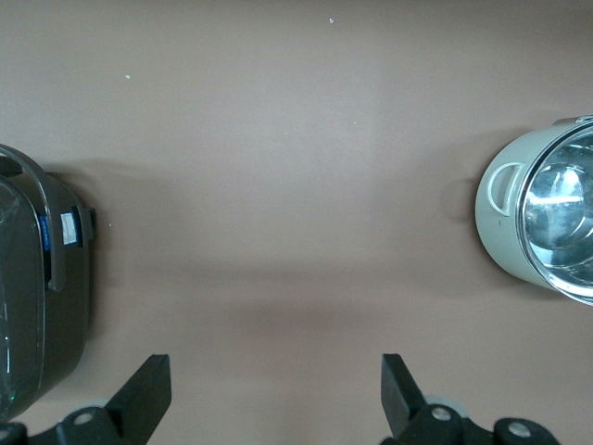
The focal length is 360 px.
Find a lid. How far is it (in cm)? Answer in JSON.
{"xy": [21, 263], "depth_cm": 44.6}
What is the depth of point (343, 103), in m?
0.578
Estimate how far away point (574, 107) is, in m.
0.573
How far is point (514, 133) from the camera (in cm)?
57.8
